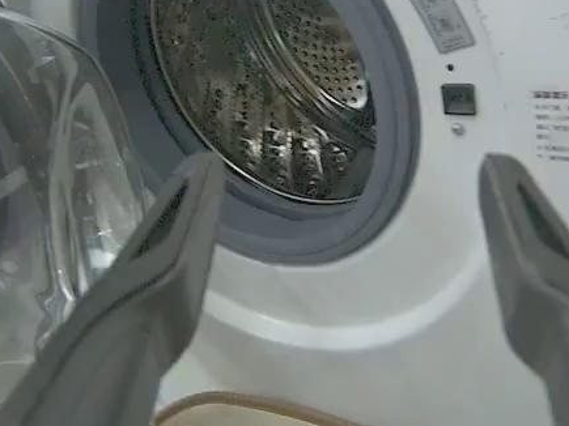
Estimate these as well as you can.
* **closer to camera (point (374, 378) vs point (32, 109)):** point (32, 109)
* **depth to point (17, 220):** 461 millimeters
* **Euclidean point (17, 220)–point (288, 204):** 250 millimeters
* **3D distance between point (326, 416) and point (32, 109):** 400 millimeters
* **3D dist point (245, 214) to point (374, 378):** 195 millimeters
